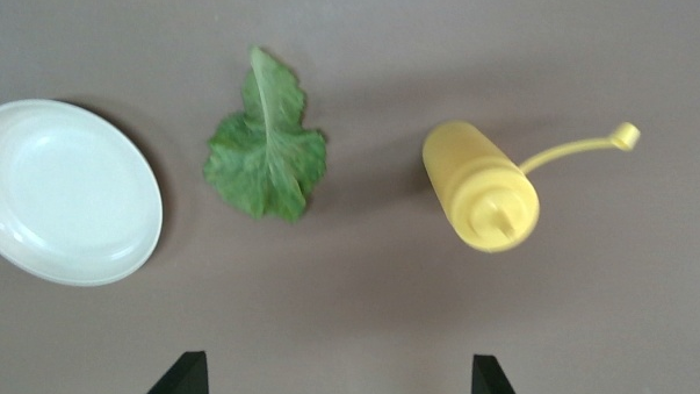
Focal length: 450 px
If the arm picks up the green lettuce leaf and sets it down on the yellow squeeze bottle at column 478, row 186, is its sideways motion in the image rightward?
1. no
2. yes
2
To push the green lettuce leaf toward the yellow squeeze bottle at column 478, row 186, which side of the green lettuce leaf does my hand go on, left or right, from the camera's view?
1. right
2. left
2
